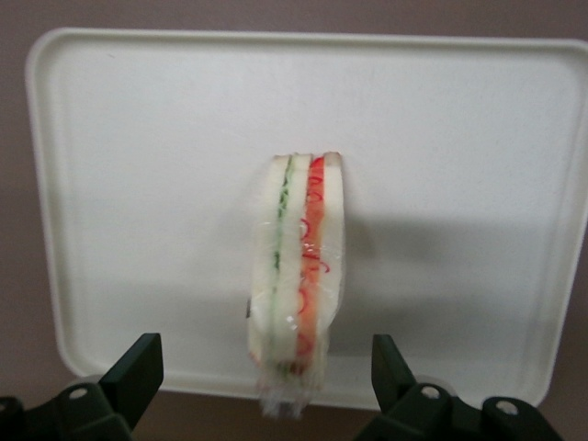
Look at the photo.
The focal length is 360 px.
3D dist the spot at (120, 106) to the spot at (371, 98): 17.5 cm
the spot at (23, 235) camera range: 28.1 cm
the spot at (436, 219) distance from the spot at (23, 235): 31.7 cm
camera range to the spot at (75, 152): 26.1 cm
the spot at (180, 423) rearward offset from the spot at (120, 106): 5.5 cm
